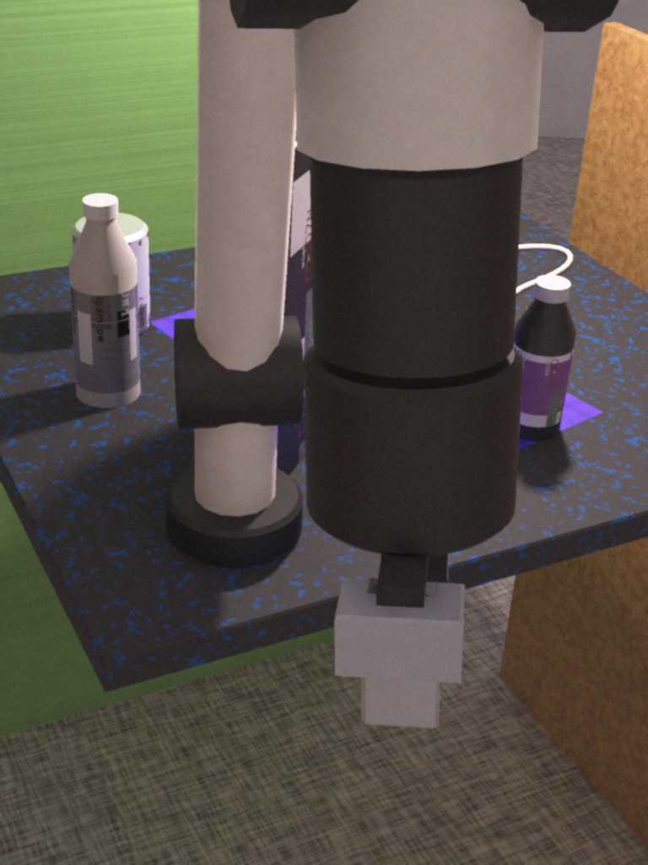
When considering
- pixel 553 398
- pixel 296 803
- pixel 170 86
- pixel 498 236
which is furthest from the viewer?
pixel 296 803

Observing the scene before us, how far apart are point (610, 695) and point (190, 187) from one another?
948 mm

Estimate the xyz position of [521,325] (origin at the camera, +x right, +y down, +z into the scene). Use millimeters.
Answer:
(173, -93, 1129)

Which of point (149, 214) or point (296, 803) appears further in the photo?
point (296, 803)

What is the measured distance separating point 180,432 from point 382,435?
0.82 meters

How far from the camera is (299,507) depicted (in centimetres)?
100.5

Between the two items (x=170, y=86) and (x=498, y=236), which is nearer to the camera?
(x=498, y=236)

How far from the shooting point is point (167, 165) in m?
1.66

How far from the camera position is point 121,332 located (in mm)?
1148

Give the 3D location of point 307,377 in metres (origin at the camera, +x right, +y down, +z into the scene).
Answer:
(-0.005, -0.015, 0.357)

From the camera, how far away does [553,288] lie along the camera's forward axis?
1104mm

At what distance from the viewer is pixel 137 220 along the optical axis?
1.28m

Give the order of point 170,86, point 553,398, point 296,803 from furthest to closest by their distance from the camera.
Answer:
point 296,803 → point 170,86 → point 553,398

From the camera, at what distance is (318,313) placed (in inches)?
13.70

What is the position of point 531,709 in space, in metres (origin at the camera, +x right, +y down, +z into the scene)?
(0.340, 0.452, 2.111)

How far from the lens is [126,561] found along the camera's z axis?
988 mm

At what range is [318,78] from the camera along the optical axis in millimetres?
313

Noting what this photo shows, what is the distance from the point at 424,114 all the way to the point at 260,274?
22.29 inches

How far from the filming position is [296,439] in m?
1.10

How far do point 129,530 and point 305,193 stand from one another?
0.30 meters

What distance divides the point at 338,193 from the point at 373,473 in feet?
0.25

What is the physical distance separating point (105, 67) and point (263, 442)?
2.563 feet
